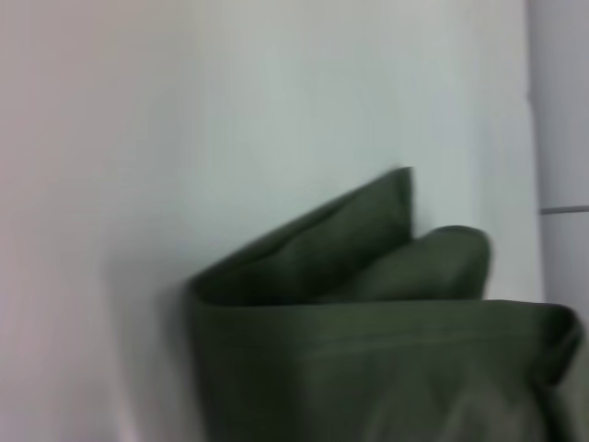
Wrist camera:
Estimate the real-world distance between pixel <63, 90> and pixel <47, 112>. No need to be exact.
The distance is about 0.01 metres.
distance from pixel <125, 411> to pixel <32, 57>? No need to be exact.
It comes to 0.11 metres.
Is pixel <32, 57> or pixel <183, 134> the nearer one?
Pixel <32, 57>, by the look of it.
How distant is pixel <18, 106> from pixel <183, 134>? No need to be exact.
About 0.06 metres.
